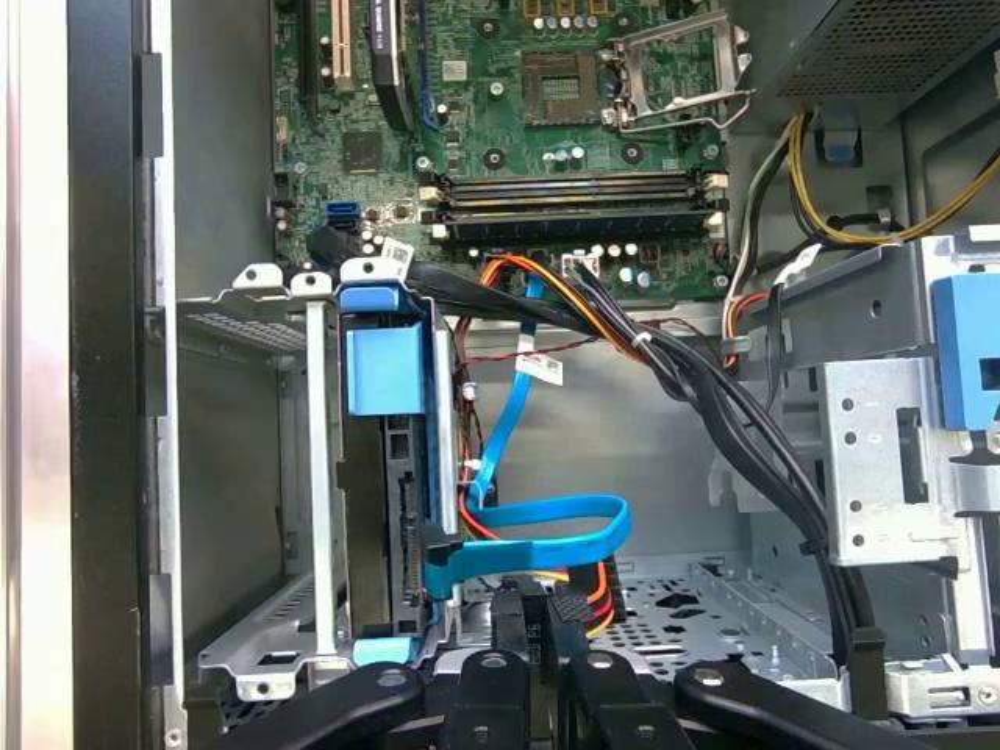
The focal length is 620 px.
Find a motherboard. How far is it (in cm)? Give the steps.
Location: (453, 128)
Endpoints: (275, 150), (722, 150)
Apparent span = 722 - 275 = 447 px
Physical span ~ 24.4 cm
Distance = focal length * physical span / apparent span = 620 * 24.4 / 447 = 33.8 cm
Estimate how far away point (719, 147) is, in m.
0.336
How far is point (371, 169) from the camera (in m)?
0.337
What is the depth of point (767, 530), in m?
0.315
